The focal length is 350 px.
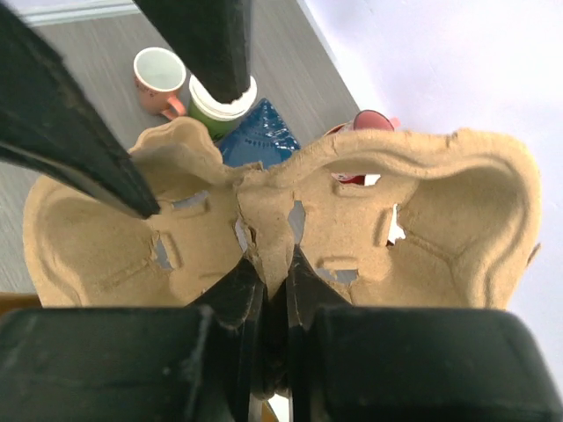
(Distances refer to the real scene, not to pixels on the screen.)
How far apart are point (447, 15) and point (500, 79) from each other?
14.0cm

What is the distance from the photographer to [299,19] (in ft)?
2.421

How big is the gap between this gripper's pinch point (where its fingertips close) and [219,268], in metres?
0.028

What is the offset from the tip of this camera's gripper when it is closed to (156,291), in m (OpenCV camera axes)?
(-0.057, 0.020, 0.011)

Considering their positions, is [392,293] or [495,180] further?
[392,293]

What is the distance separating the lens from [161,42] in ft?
1.921

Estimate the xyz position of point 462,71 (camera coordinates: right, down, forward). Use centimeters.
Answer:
(30.9, -23.9, 58.7)

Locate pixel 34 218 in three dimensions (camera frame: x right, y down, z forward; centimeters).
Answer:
(-8.7, 0.3, 12.0)

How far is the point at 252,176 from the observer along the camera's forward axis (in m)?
0.092

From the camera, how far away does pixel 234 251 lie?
0.151 m

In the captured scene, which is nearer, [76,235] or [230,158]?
[76,235]

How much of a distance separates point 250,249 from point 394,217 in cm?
7.9

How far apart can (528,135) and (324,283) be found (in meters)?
0.610

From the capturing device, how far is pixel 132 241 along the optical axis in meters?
0.151

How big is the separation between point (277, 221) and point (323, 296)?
24mm

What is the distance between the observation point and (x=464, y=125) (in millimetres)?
622

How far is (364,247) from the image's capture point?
0.148m

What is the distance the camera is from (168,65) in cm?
49.9

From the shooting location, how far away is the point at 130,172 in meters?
0.078

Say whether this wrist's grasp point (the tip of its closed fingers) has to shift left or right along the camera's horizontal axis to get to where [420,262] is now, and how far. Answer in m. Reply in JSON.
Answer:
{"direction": "right", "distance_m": 0.059}

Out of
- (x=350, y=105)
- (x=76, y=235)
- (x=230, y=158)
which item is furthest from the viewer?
(x=350, y=105)

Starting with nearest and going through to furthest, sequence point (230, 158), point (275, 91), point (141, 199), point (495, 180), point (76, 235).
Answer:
point (141, 199), point (495, 180), point (76, 235), point (230, 158), point (275, 91)

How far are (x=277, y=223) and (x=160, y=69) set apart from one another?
1.616 feet

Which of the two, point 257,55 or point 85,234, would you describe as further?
point 257,55

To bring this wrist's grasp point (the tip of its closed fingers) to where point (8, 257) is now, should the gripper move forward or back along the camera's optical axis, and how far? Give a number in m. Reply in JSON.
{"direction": "forward", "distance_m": 0.271}

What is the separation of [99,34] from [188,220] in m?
0.549

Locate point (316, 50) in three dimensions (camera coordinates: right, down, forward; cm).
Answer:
(7.1, -34.2, 73.1)
